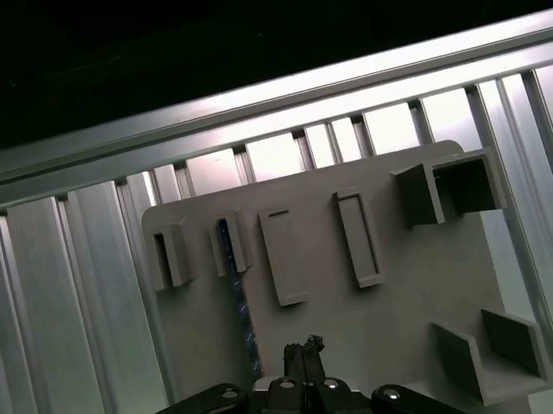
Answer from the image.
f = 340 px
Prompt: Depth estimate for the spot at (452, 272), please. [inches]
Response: 8.3 inches

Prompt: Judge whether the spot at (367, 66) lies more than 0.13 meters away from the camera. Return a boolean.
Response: True

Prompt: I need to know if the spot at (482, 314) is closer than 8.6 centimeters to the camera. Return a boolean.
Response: False

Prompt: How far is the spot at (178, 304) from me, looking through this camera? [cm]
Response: 20.9 centimeters

